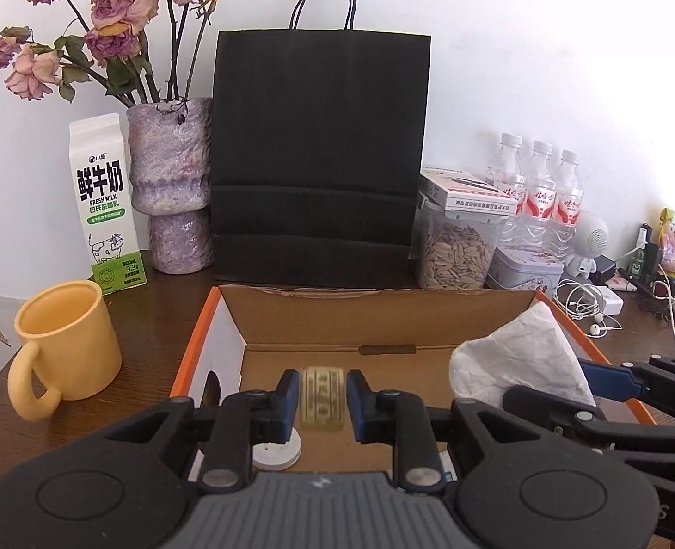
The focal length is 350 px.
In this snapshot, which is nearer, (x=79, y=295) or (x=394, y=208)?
(x=79, y=295)

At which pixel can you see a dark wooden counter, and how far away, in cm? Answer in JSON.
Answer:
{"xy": [158, 302], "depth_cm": 38.7}

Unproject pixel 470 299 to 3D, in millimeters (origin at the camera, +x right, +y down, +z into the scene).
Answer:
(130, 23, 319)

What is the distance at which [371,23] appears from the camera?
15.82 inches

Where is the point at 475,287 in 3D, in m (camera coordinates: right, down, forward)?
(0.194, 0.016, 0.456)

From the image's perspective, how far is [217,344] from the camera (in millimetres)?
251

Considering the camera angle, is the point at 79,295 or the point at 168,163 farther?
the point at 168,163

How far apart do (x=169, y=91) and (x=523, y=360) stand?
43.2 cm

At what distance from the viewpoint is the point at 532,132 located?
18.29 inches

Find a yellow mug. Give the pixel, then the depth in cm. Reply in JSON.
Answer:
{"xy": [66, 339], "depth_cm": 20.8}

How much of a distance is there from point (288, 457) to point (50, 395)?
0.697 ft

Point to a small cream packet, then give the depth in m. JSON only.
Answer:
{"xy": [322, 399], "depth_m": 0.136}

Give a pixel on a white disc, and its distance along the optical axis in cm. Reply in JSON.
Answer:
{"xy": [279, 455], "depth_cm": 21.1}

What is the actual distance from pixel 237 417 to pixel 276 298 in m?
0.22

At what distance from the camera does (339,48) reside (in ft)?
1.10

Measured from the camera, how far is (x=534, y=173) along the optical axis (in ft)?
1.52

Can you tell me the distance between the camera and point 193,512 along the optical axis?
0.04m

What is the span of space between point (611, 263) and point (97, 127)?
34.24 inches

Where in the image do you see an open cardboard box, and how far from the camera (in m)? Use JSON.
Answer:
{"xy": [417, 316], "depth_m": 0.322}

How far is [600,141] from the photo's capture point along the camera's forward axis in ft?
1.51

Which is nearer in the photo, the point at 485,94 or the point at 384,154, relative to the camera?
the point at 384,154

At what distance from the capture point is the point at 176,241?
0.43 meters
